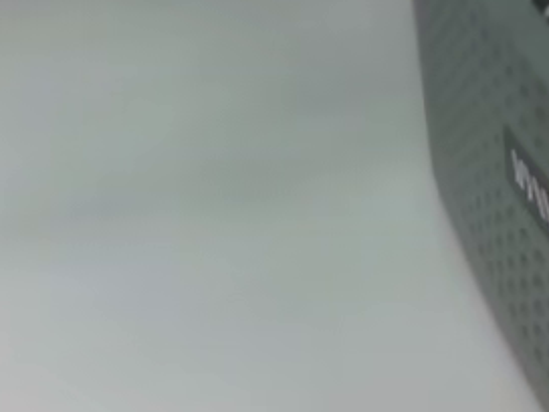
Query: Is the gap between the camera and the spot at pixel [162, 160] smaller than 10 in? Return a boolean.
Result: false
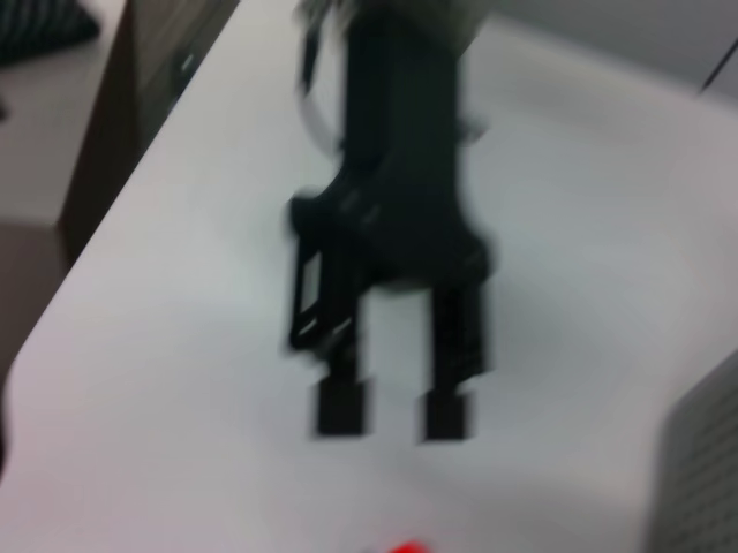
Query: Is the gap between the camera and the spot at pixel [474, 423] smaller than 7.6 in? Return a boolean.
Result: false
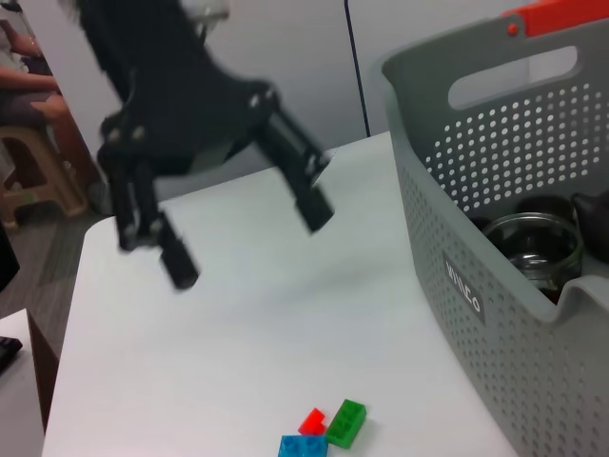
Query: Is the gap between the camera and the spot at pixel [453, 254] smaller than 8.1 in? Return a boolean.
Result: false
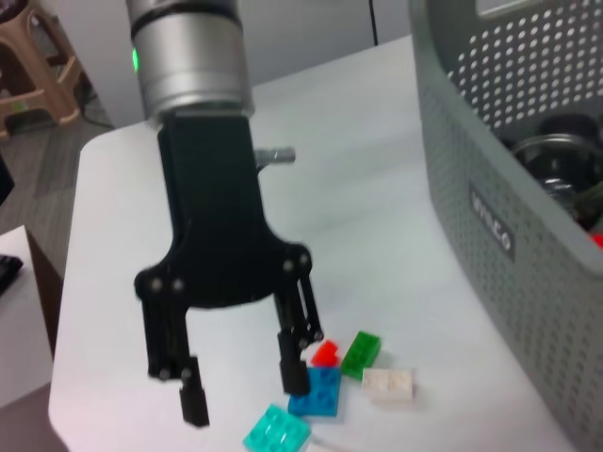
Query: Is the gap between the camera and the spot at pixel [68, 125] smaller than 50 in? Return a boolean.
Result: false
